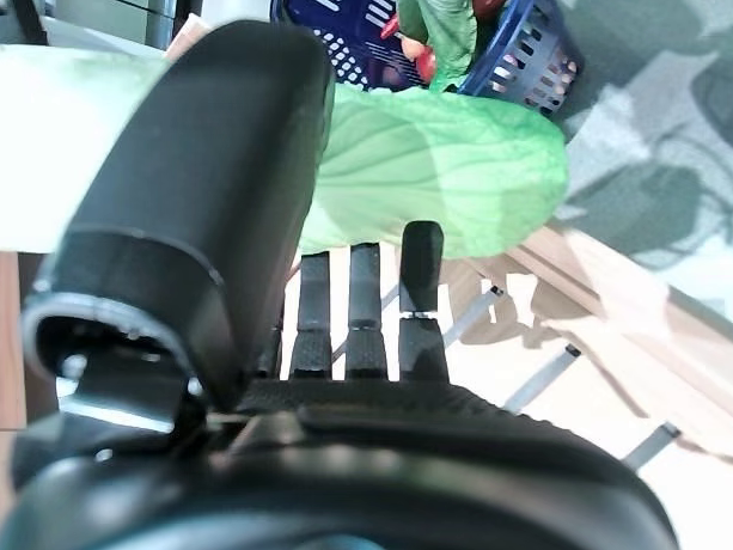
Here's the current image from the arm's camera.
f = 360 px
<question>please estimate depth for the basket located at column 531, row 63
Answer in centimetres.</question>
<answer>~44.5 cm.</answer>
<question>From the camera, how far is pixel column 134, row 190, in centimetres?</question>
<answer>~5.2 cm.</answer>
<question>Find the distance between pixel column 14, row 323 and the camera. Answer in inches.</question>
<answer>~13.6 in.</answer>
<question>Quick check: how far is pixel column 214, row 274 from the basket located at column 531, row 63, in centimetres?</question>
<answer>~51.1 cm.</answer>
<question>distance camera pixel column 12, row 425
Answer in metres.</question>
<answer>~0.275 m.</answer>
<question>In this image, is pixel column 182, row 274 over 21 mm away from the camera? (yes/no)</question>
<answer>Yes.</answer>
